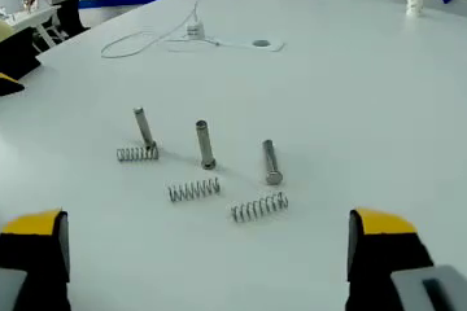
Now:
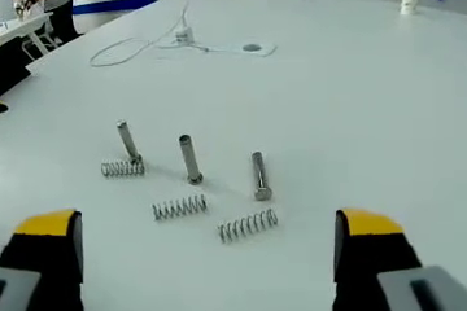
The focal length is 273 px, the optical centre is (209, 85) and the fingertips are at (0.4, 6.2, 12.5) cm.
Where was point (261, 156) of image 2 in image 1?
[272, 144]
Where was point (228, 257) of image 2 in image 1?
[239, 240]
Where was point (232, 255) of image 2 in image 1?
[243, 239]
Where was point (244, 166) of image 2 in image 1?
[256, 152]
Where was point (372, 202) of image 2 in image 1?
[380, 199]
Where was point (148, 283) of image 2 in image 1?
[162, 262]
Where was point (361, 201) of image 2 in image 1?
[369, 197]
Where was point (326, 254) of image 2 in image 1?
[338, 250]
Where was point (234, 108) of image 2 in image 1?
[244, 99]
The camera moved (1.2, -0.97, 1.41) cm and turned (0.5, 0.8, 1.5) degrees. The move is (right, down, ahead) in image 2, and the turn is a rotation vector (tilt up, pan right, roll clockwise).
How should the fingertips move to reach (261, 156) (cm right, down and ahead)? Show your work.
Same point in image 1: (272, 144)
Lens distortion: too large to triangulate
Estimated depth: about 28.3 cm
Right of the camera: about 5.6 cm
Down from the camera: about 7.7 cm
From the fingertips = (right, down, depth) - fingertips = (5.6, 7.7, 28.3) - (0.4, 6.2, 12.5) = (5.2, 1.5, 15.8) cm
Is that point where the fingertips would close? no
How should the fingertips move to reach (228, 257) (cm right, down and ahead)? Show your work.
Same point in image 1: (239, 240)
Lens distortion: too large to triangulate
Estimated depth: about 19.4 cm
Right of the camera: about 1.6 cm
Down from the camera: about 14.3 cm
From the fingertips = (right, down, depth) - fingertips = (1.6, 14.3, 19.4) - (0.4, 6.2, 12.5) = (1.2, 8.1, 6.9) cm
Is that point where the fingertips would close? no
